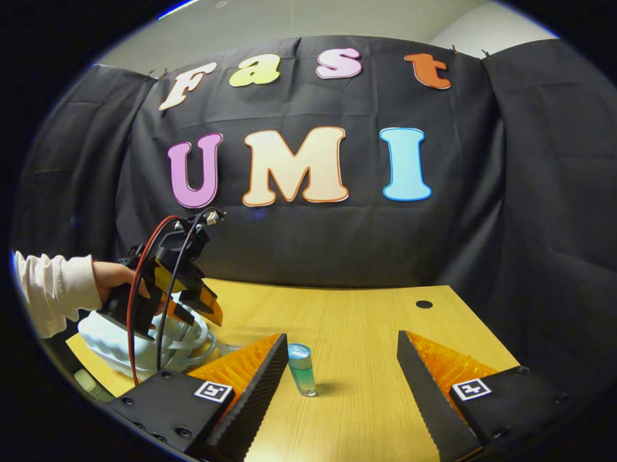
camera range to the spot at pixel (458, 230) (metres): 0.692
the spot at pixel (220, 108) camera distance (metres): 0.737
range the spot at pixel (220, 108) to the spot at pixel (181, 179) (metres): 0.367
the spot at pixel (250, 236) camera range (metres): 0.808
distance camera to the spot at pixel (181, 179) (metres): 0.791
